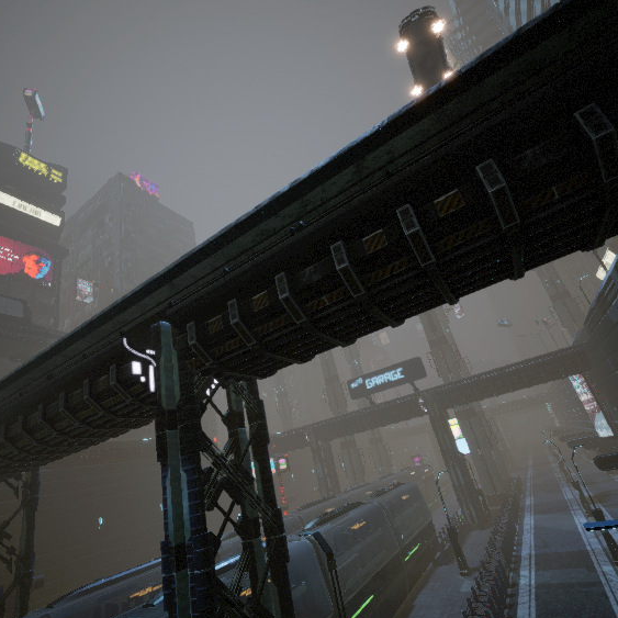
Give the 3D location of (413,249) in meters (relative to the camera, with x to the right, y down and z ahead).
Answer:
(1.77, -1.00, 6.09)

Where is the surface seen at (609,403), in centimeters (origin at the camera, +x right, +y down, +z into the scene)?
(2398, 760, 2823)

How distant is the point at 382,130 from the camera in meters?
5.78

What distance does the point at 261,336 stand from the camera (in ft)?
25.8

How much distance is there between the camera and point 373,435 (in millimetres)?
55542

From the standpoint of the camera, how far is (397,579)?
61.1 ft

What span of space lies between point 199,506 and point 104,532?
30.5 meters

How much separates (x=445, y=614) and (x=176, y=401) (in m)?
17.4

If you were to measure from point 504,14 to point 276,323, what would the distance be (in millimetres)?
55580

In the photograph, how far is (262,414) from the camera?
1036 cm

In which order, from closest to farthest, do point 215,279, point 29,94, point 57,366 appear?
point 215,279
point 57,366
point 29,94

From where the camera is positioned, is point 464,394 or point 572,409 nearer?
point 464,394

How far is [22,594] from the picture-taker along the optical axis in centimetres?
1425

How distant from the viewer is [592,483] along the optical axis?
123ft

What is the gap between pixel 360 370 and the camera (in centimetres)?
5972

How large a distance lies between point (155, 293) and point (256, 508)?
19.9 ft

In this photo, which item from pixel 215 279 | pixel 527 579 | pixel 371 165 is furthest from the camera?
pixel 527 579

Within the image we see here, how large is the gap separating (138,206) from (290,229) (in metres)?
68.2

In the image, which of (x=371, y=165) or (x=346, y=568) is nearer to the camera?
(x=371, y=165)

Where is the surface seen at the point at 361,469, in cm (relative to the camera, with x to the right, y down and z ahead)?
(685, 2100, 4511)

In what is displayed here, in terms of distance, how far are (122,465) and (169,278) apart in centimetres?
3248

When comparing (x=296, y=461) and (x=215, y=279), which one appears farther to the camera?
(x=296, y=461)

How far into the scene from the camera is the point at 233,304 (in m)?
7.69
